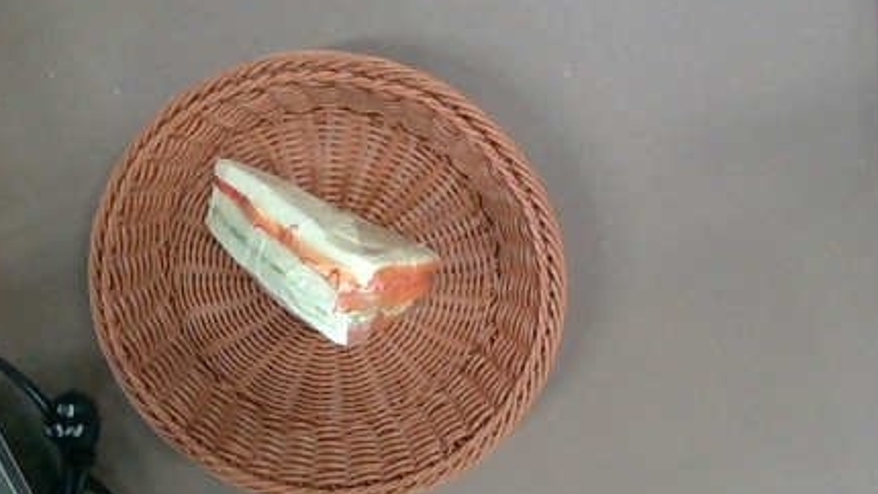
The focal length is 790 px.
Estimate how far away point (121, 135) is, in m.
0.52
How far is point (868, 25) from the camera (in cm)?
48.4
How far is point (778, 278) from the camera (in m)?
0.52
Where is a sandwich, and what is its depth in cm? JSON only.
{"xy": [319, 258], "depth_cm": 45.0}
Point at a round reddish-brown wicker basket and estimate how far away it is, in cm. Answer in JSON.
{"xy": [170, 405], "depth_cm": 50.7}
